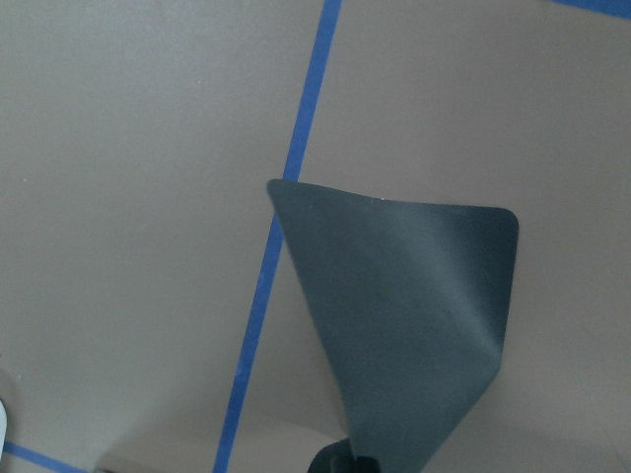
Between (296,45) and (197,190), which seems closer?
(296,45)

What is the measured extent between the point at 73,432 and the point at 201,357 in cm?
12.4

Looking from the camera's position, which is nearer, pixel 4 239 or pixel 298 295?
pixel 298 295

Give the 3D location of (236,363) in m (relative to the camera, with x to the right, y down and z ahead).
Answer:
(-0.053, 0.086, 0.303)

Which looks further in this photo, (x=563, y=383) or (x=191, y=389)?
(x=191, y=389)

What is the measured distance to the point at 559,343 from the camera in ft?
0.87

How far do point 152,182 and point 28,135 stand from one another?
9.3cm

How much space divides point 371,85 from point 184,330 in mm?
197

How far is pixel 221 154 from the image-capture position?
28.3 centimetres

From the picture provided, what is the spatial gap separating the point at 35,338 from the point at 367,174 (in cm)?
26.4

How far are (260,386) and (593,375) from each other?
8.00 inches

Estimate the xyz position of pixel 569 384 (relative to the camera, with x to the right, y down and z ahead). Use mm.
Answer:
(150, 89, 268)

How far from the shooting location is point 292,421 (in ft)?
0.99

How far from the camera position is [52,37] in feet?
0.95

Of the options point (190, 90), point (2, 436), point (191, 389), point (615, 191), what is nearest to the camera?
point (615, 191)

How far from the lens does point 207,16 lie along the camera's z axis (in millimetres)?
272

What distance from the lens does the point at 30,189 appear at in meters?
0.31

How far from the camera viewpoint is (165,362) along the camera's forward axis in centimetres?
31.2

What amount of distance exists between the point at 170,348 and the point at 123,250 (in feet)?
0.24

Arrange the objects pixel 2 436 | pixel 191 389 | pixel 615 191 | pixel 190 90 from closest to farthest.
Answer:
pixel 615 191 < pixel 190 90 < pixel 191 389 < pixel 2 436

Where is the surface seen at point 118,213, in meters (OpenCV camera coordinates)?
(-0.130, -0.014, 0.300)

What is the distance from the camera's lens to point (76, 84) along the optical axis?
291 mm

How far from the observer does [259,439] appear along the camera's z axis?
310mm
